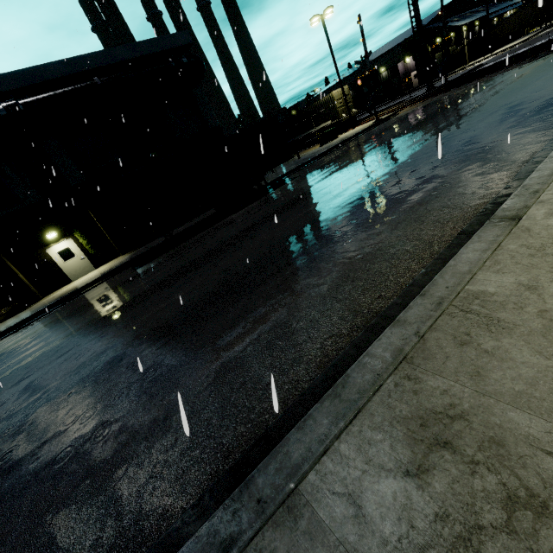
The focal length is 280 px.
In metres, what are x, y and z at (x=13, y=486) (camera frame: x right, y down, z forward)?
(-3.30, 2.64, 3.47)

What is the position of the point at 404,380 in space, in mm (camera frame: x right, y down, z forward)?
(1001, 812, 2156)

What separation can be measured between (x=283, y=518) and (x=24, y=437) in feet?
16.2

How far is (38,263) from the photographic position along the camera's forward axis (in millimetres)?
16734

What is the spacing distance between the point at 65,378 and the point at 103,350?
0.81 m

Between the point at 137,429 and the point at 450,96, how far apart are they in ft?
84.8

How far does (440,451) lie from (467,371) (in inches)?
25.4

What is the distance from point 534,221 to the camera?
3.16 m

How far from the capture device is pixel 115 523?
2.46 m

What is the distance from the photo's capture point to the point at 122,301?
9203 millimetres

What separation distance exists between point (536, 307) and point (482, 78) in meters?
25.9

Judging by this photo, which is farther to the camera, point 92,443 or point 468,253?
point 92,443

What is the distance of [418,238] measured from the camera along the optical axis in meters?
4.47

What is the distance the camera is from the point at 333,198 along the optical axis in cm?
902

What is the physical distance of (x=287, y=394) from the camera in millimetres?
2883

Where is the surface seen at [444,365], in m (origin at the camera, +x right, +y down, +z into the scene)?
(1.29, 0.69, 2.12)

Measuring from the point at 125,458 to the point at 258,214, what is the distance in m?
10.2

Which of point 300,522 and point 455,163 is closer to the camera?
point 300,522

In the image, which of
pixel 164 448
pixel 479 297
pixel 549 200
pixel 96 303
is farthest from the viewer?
pixel 96 303

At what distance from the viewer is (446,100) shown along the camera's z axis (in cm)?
1844

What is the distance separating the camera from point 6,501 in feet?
10.8

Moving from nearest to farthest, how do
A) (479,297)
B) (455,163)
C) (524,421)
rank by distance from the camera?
(524,421), (479,297), (455,163)

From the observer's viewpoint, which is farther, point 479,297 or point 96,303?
point 96,303
